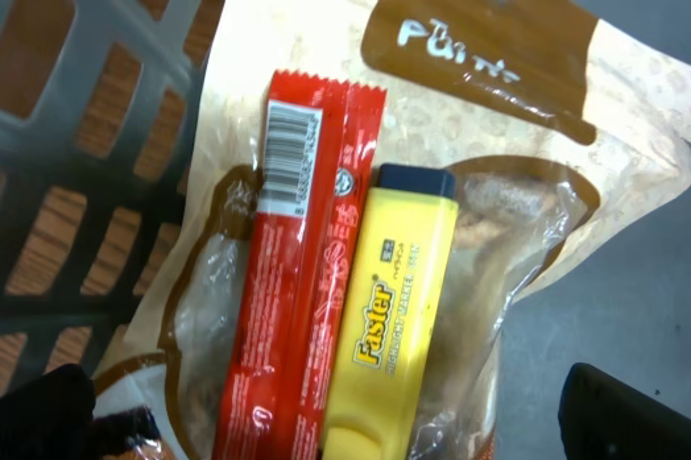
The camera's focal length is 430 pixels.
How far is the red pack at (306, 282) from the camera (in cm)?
12.2
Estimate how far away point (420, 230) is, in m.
0.116
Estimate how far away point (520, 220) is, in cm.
12.4
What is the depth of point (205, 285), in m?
0.130
